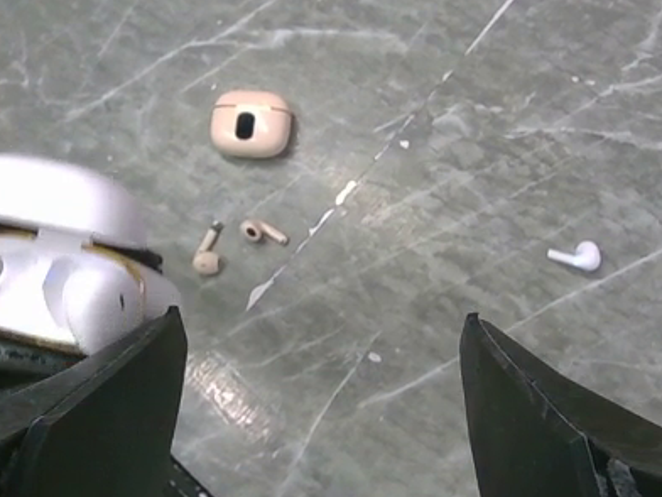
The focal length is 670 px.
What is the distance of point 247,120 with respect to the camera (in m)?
0.44

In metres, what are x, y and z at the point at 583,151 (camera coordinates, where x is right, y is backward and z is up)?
(0.165, -0.430, 0.063)

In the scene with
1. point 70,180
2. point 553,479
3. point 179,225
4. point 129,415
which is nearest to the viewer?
point 553,479

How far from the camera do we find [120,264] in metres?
0.15

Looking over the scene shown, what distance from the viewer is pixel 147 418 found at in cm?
12.3

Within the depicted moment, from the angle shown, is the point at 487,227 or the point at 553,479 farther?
the point at 487,227

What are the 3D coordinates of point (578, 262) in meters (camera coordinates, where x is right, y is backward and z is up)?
(0.155, -0.414, -0.009)

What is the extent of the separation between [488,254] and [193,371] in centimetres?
20.7

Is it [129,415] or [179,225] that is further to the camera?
[179,225]

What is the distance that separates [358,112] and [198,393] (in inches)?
8.52

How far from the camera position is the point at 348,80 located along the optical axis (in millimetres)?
462

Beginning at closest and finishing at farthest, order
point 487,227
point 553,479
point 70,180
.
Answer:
point 553,479
point 70,180
point 487,227

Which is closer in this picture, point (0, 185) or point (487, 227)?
point (0, 185)

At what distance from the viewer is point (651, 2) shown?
44.3cm

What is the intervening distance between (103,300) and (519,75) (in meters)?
0.37

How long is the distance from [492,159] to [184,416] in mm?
263

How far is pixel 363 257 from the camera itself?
0.44m

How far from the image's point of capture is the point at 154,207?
46.5 cm

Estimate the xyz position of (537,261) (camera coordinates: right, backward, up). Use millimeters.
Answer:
(132, -421, -8)

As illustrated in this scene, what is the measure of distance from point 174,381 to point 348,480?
29.7 cm

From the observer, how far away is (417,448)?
0.41 meters

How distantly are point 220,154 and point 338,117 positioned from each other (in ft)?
0.28

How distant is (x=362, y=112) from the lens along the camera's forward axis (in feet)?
1.50
